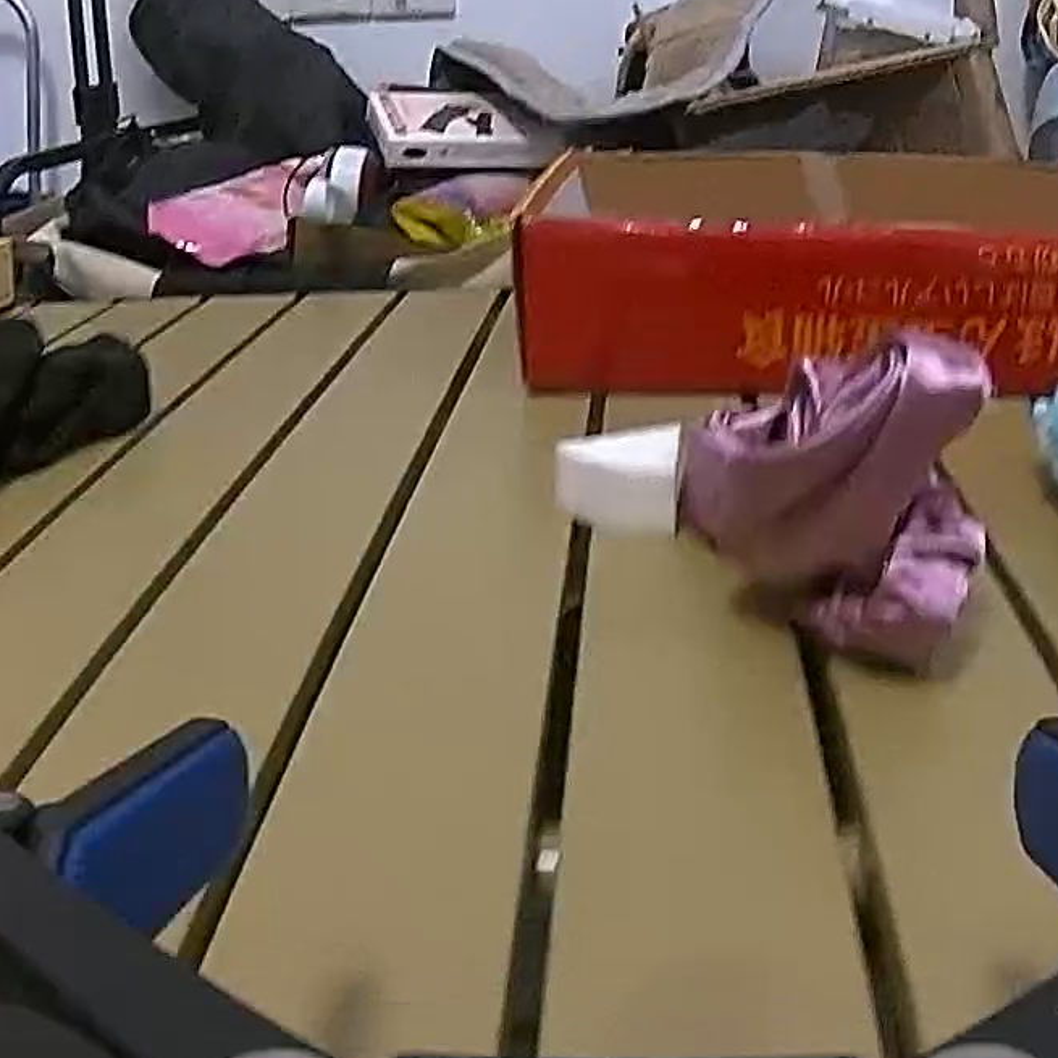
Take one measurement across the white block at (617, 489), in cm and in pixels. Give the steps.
Physical size ≈ 3.2 cm
Edge pixels: (616, 536), (619, 434)
Size in pixels = √((619 - 616)² + (536 - 434)²) = 102 px
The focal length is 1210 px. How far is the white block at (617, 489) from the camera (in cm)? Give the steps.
Distance = focal length × physical size / size in pixels = 1210 × 3.2 / 102 = 38.0 cm
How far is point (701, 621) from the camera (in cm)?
31.2
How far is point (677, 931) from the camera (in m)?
0.200
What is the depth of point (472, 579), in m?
0.335
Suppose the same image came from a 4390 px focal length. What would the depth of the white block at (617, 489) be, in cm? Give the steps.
Distance = focal length × physical size / size in pixels = 4390 × 3.2 / 102 = 137.7 cm
